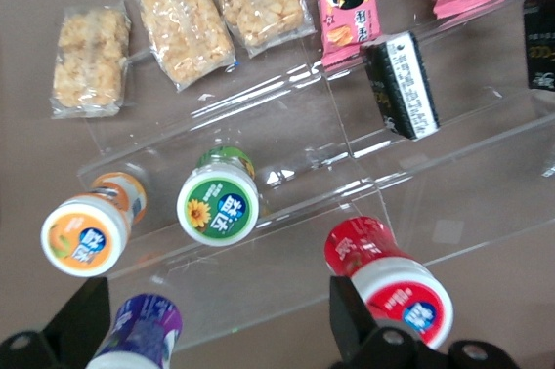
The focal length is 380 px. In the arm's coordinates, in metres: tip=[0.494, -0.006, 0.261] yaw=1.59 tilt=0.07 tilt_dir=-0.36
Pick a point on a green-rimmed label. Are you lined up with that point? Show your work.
Green-rimmed label: pixel (217, 203)
Going straight down, the gripper lands at: (236, 202)
Gap right in the picture: about -0.012 m
Gap up in the picture: about -0.001 m
Picture right, in the arm's axes = (cos(yaw), sin(yaw)) = (cos(1.59), sin(1.59)) = (-0.019, 1.000)
Picture up, in the arm's axes = (-sin(yaw), cos(yaw)) = (-1.000, -0.019)
Move = gap right * picture right + gap up * picture up = -0.012 * (-0.019, 1.000) + (-0.001) * (-1.000, -0.019) = (0.001, -0.012) m
Target = tip + move = (0.494, -0.006) + (0.001, -0.012) = (0.495, -0.018) m
Distance to move = sqrt(0.001^2 + (-0.012)^2) = 0.012 m
Lined up (within 0.02 m)? 0.012 < 0.02, so yes
